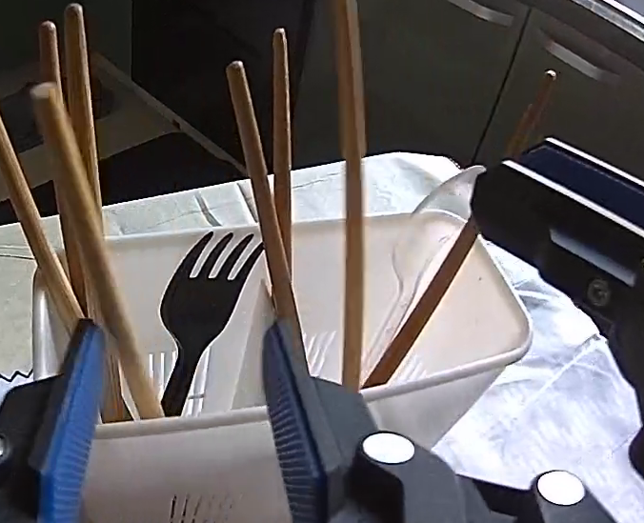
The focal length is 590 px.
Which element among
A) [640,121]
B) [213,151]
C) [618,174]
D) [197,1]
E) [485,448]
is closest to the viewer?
[618,174]

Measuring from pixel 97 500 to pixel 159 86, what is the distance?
59.66 inches

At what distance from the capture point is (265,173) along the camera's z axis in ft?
0.52

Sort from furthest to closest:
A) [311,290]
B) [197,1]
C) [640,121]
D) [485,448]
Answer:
1. [197,1]
2. [640,121]
3. [485,448]
4. [311,290]

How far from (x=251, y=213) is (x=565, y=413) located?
0.26 m

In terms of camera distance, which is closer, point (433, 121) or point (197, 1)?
point (433, 121)

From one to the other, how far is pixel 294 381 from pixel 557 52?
0.82 m

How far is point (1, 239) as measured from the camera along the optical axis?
0.35 m

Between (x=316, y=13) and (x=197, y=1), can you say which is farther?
(x=197, y=1)

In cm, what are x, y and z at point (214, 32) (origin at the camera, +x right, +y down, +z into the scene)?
(-23.5, -52.7, 126.7)

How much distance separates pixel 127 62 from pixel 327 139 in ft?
2.53

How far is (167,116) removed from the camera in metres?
1.60

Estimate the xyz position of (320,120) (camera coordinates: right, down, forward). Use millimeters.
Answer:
(2, -287, 1187)

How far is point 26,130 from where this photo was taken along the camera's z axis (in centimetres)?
146.4

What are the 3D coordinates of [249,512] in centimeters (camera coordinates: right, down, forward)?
(-2.5, 10.2, 22.3)

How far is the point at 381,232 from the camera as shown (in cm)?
20.2

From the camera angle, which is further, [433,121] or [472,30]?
[433,121]

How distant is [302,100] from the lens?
1.20m

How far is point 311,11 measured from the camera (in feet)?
3.45

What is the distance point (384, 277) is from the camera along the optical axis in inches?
8.35

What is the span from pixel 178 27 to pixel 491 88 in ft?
2.73

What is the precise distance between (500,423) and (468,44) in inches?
27.57

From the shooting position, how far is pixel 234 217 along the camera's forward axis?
0.41 meters
